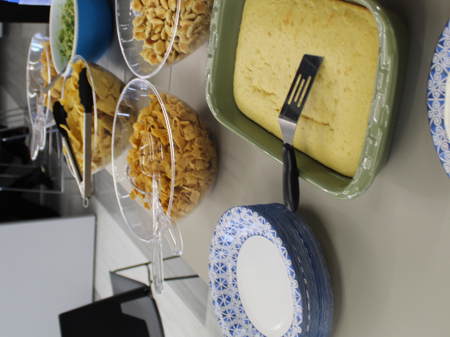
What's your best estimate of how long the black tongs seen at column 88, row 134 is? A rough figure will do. 11 inches
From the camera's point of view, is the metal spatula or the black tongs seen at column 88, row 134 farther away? the black tongs
